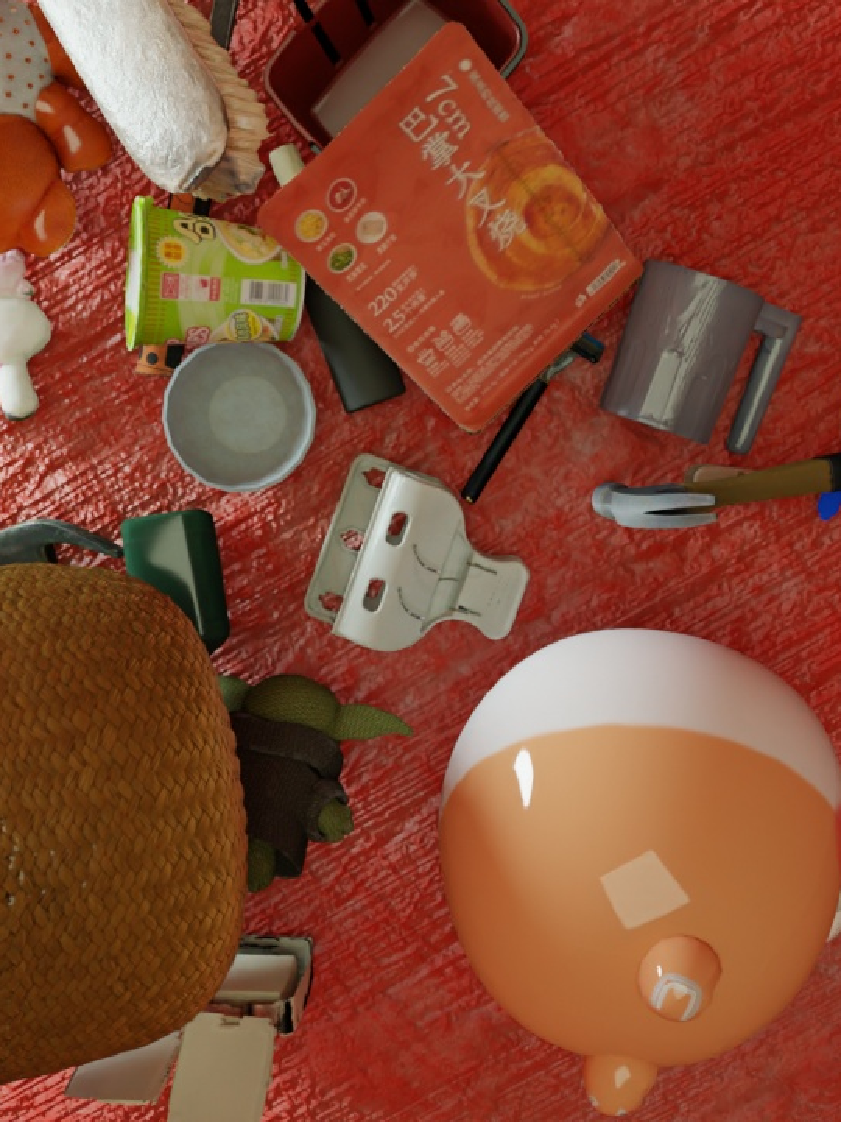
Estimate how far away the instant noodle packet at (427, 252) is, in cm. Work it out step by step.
Opposite edges: (353, 117), (572, 341)
True span ~ 19.5 cm
Span in pixels = sqrt((572 - 353)**2 + (341 - 117)**2) = 313 px
Focal length ~ 1430 px
Depth = focal length * true span / span in pixels = 1430 * 19.5 / 313 = 89.1 cm
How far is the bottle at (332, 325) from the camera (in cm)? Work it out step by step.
Opposite edges: (273, 149), (377, 404)
True span ~ 18.8 cm
Span in pixels = sqrt((377 - 273)**2 + (404 - 149)**2) = 275 px
Depth = focal length * true span / span in pixels = 1430 * 18.8 / 275 = 97.8 cm
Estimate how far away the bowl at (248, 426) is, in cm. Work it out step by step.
Opposite edges: (161, 417), (315, 417)
True span ~ 10.8 cm
Span in pixels = 315 - 161 = 154 px
Depth = focal length * true span / span in pixels = 1430 * 10.8 / 154 = 100.3 cm
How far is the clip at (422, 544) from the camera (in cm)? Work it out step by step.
Opposite edges: (324, 537), (519, 608)
True span ~ 14.3 cm
Span in pixels = sqrt((519 - 324)**2 + (608 - 537)**2) = 208 px
Depth = focal length * true span / span in pixels = 1430 * 14.3 / 208 = 98.3 cm
